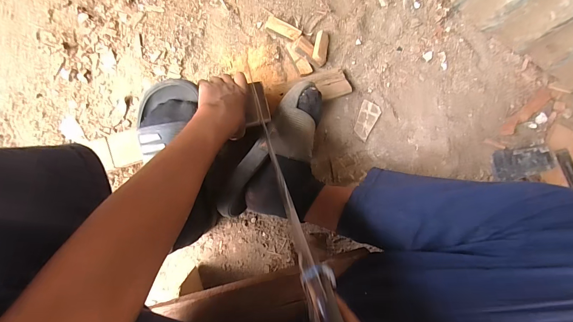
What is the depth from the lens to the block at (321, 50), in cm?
57.6
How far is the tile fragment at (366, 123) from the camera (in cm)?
59.2
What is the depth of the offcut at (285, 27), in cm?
57.7
